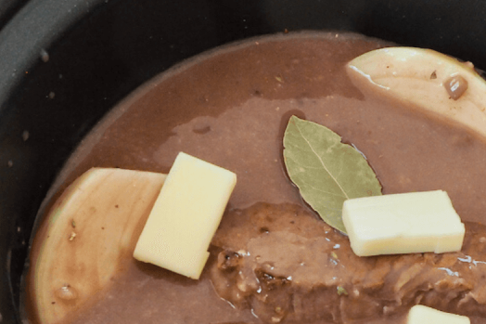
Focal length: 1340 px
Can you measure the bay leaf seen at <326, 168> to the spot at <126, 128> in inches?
3
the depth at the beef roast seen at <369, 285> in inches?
19
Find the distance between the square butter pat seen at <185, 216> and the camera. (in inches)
19
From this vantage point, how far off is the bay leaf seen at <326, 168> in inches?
19
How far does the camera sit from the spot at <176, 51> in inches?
20
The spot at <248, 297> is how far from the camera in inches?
19
